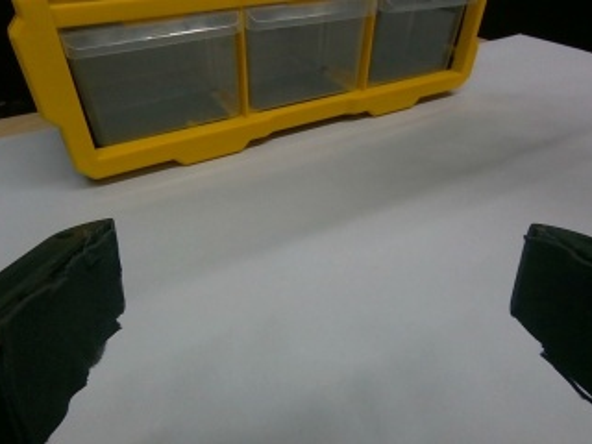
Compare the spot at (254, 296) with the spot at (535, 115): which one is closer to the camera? the spot at (254, 296)
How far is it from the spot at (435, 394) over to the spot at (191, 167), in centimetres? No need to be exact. about 23 centimeters
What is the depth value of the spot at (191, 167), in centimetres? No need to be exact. about 32 centimeters
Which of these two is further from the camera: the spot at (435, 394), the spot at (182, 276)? the spot at (182, 276)
